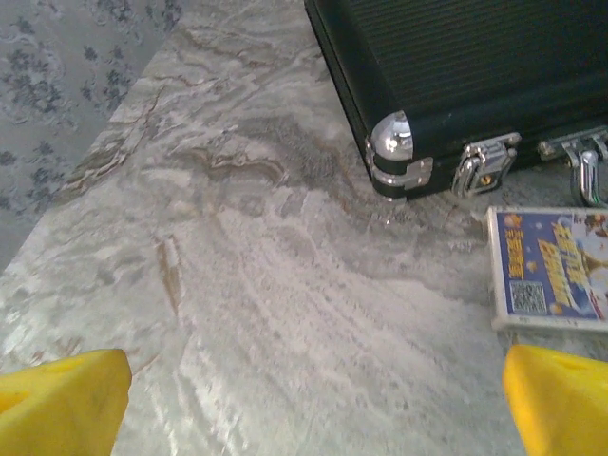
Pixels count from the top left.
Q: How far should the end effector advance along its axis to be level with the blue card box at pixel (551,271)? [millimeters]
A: 78mm.
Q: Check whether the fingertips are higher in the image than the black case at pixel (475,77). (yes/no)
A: No.
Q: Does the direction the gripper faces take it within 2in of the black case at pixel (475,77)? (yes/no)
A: No.
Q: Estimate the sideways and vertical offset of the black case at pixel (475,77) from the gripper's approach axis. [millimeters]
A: It's 74mm to the right and 61mm up in the gripper's frame.
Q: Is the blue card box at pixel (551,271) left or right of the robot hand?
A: Easy: right.
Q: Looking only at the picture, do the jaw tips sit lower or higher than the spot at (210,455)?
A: The jaw tips are higher in the picture.
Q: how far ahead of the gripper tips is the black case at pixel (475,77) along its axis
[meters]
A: The black case at pixel (475,77) is 0.116m ahead.
